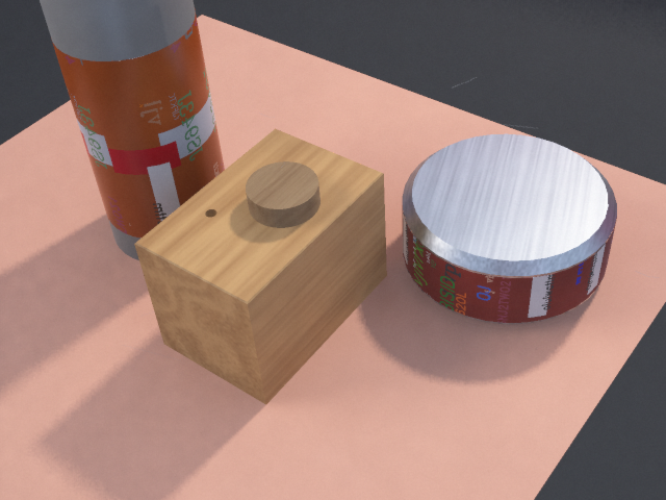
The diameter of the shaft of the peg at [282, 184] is 2.7 centimeters.
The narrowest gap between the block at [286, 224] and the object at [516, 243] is 0.8 centimeters.
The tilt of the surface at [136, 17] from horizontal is 89°.
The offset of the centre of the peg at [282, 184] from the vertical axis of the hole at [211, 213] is 2.7 centimeters.
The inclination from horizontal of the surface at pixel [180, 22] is 90°.
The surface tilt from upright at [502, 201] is 90°.
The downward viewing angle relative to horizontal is 44°.
